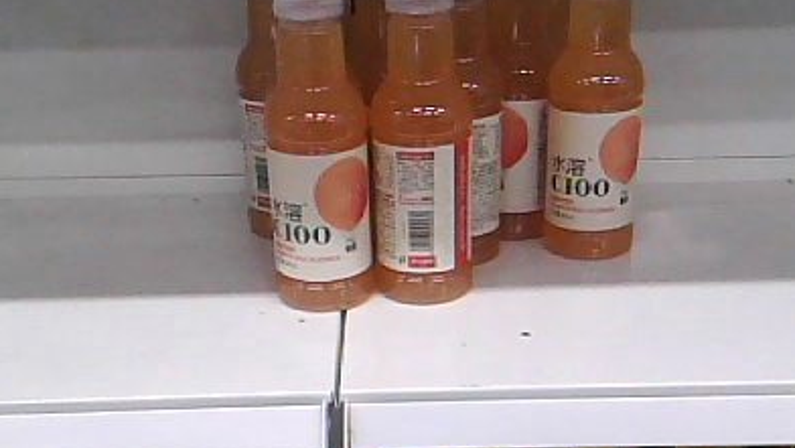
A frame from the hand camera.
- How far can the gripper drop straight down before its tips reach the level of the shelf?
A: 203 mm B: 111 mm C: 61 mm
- A: 203 mm
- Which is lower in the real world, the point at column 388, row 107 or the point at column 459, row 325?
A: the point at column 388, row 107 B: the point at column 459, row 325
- B: the point at column 459, row 325
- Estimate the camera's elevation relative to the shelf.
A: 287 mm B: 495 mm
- A: 287 mm
